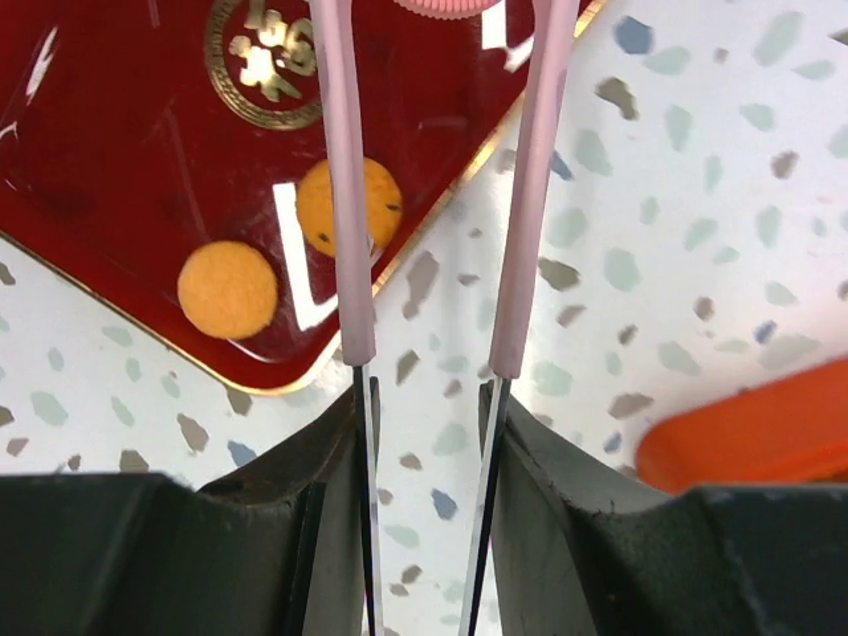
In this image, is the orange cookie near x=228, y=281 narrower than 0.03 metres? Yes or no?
No
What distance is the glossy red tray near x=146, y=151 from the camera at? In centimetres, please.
20.9
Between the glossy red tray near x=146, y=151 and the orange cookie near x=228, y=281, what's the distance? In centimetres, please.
6.1
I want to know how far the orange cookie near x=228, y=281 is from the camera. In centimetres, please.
21.7
